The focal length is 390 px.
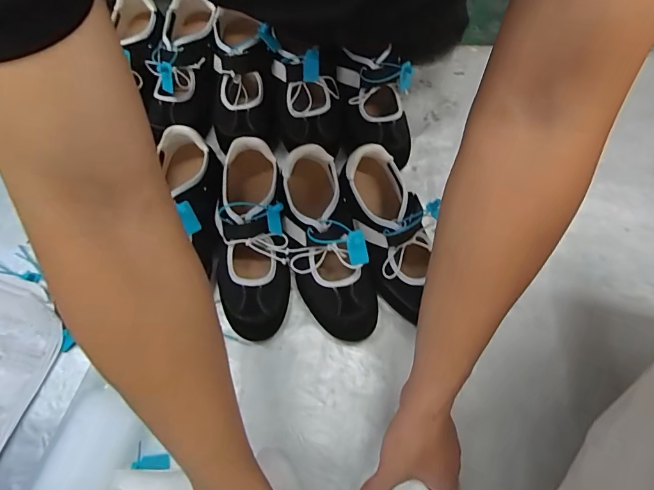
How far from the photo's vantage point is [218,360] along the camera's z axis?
295mm

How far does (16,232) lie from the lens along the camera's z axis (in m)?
0.54

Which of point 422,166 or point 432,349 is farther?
point 422,166

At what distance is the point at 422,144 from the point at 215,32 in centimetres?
35.2

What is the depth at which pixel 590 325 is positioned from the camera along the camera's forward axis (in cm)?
49.2

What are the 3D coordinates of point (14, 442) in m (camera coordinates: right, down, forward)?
(-0.365, 0.231, 0.450)

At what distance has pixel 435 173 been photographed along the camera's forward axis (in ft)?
1.89

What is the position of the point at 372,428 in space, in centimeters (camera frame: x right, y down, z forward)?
(5.4, 21.7, 45.7)

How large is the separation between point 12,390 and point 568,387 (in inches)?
26.32

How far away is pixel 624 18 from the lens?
19.8cm

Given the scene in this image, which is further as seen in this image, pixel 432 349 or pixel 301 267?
pixel 301 267

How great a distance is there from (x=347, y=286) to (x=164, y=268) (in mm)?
239

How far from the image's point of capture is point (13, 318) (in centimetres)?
49.5

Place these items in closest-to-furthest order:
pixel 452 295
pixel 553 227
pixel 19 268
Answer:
pixel 553 227
pixel 452 295
pixel 19 268

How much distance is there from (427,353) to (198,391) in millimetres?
184

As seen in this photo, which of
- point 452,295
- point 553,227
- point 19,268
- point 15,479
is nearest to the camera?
point 553,227

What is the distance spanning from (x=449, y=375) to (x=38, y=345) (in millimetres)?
494

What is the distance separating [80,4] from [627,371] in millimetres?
596

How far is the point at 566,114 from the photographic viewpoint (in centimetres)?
22.8

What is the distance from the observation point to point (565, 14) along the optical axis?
0.20 metres

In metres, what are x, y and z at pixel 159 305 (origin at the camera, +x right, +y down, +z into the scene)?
(-0.112, 0.040, 0.256)

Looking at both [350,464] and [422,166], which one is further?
[422,166]

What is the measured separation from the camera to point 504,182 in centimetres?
26.2
